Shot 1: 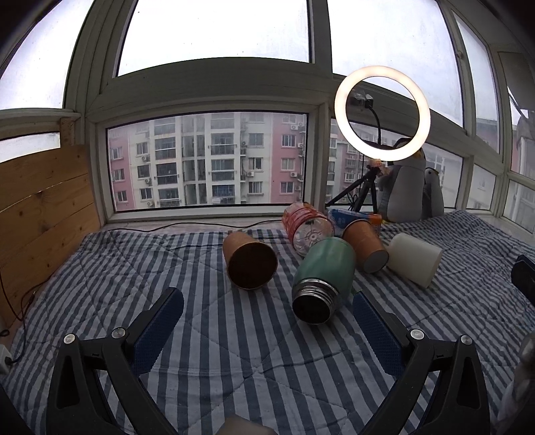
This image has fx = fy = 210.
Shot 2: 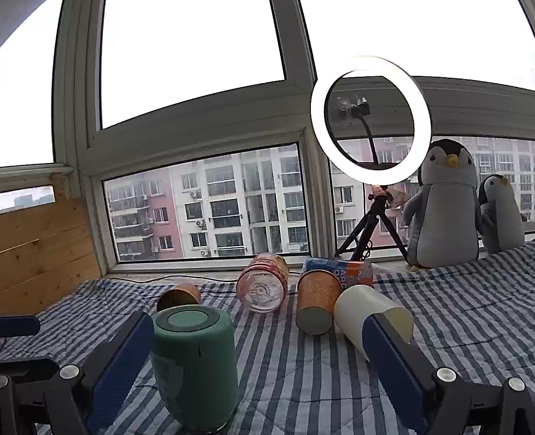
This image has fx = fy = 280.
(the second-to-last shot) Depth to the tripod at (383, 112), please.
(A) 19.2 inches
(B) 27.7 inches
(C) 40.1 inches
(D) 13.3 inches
A
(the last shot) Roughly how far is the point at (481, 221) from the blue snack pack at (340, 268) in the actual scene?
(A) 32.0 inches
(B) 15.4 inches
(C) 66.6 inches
B
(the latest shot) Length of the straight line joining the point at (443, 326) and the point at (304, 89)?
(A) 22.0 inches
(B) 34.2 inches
A
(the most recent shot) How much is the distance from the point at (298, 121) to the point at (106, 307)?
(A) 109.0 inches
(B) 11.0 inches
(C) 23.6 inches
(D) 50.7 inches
C
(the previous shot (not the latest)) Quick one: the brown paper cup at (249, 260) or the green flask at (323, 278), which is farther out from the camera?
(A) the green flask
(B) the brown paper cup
B
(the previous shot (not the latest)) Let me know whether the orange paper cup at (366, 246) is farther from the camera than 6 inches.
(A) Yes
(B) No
A
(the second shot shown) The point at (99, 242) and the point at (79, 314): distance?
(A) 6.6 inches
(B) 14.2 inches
B
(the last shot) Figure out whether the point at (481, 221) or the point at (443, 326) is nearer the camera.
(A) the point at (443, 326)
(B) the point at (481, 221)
A
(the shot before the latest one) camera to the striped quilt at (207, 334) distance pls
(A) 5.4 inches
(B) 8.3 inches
B
